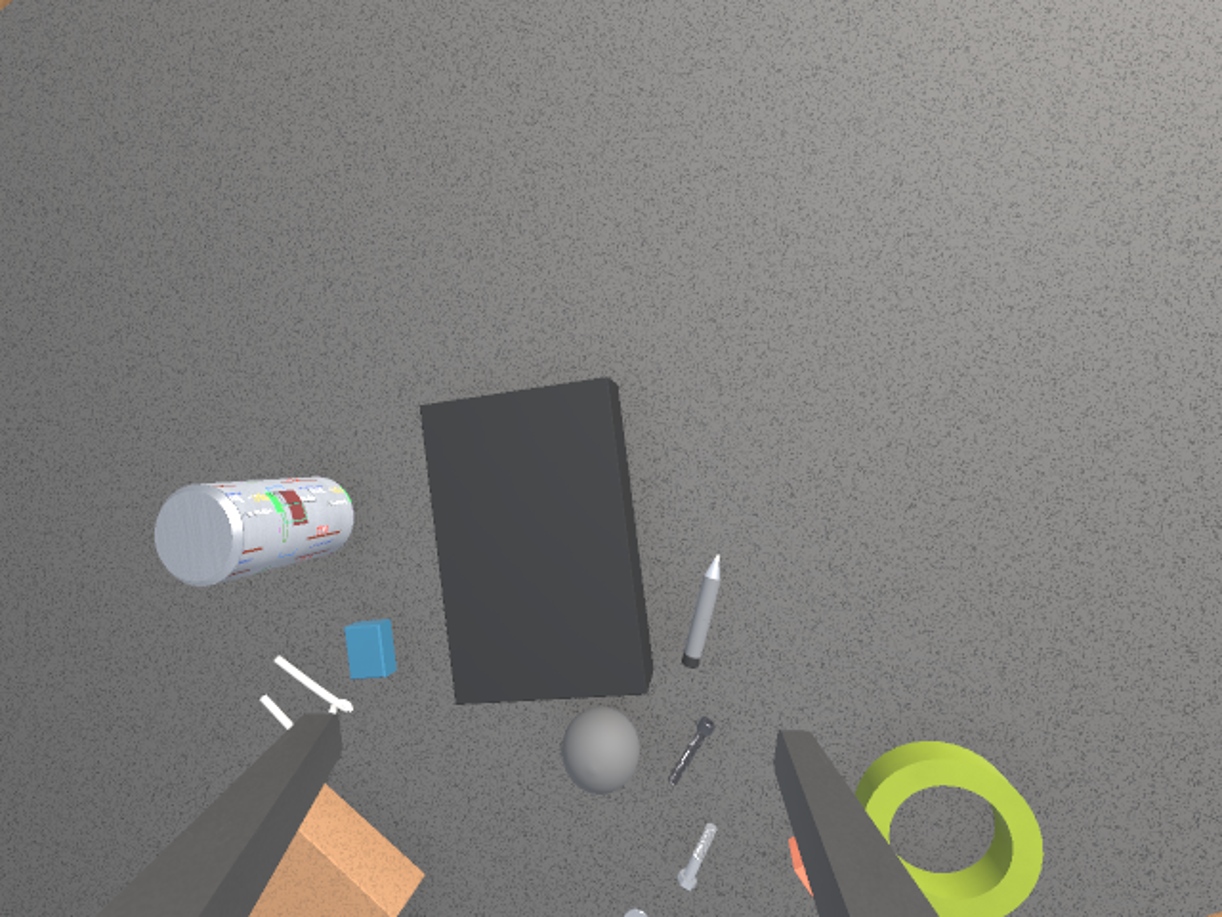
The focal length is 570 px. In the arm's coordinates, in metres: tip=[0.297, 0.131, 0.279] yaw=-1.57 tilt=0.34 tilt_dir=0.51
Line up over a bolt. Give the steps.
Bolt: pixel (692, 749)
Where the gripper would land: (665, 536)
Error right in the image ≈ 0.026 m
Error up in the image ≈ -0.155 m
Image right, in the arm's axes = (cos(yaw), sin(yaw)) = (cos(-1.57), sin(-1.57)) = (0.001, -1.000)
Image up, in the arm's axes = (-sin(yaw), cos(yaw)) = (1.000, 0.001)
Move = error right × image right + error up × image up = 0.026 × (0.001, -1.000) + (-0.155) × (1.000, 0.001) = (-0.155, -0.026) m
New position = tip + move = (0.297, 0.131) + (-0.155, -0.026) = (0.142, 0.105) m
Length of the move = √((-0.155)² + (-0.026)²) = 0.157 m
Already lined up (within 0.02 m)? 0.157 ≥ 0.02, so no
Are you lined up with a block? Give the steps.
Block: pixel (371, 648)
Where the gripper would land: (665, 536)
Error right in the image ≈ -0.231 m
Error up in the image ≈ -0.100 m
Image right, in the arm's axes = (cos(yaw), sin(yaw)) = (cos(-1.57), sin(-1.57)) = (0.001, -1.000)
Image up, in the arm's axes = (-sin(yaw), cos(yaw)) = (1.000, 0.001)
Move = error right × image right + error up × image up = -0.231 × (0.001, -1.000) + (-0.100) × (1.000, 0.001) = (-0.100, 0.231) m
New position = tip + move = (0.297, 0.131) + (-0.100, 0.231) = (0.197, 0.362) m
Length of the move = √((-0.100)² + 0.231²) = 0.252 m
Lined up (within 0.02 m)? 0.252 ≥ 0.02, so no
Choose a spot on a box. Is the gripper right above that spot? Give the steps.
Box: pixel (537, 545)
Where the gripper would land: (665, 536)
Error right in the image ≈ -0.086 m
Error up in the image ≈ -0.004 m
Image right, in the arm's axes = (cos(yaw), sin(yaw)) = (cos(-1.57), sin(-1.57)) = (0.001, -1.000)
Image up, in the arm's axes = (-sin(yaw), cos(yaw)) = (1.000, 0.001)
Move = error right × image right + error up × image up = -0.086 × (0.001, -1.000) + (-0.004) × (1.000, 0.001) = (-0.004, 0.086) m
New position = tip + move = (0.297, 0.131) + (-0.004, 0.086) = (0.293, 0.217) m
Length of the move = √((-0.004)² + 0.086²) = 0.086 m
Lined up (within 0.02 m)? 0.086 ≥ 0.02, so no
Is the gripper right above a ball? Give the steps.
Ball: pixel (600, 749)
Where the gripper would land: (665, 536)
Error right in the image ≈ -0.036 m
Error up in the image ≈ -0.140 m
Image right, in the arm's axes = (cos(yaw), sin(yaw)) = (cos(-1.57), sin(-1.57)) = (0.001, -1.000)
Image up, in the arm's axes = (-sin(yaw), cos(yaw)) = (1.000, 0.001)
Move = error right × image right + error up × image up = -0.036 × (0.001, -1.000) + (-0.140) × (1.000, 0.001) = (-0.140, 0.036) m
New position = tip + move = (0.297, 0.131) + (-0.140, 0.036) = (0.157, 0.167) m
Length of the move = √((-0.140)² + 0.036²) = 0.145 m
Lined up (within 0.02 m)? 0.145 ≥ 0.02, so no
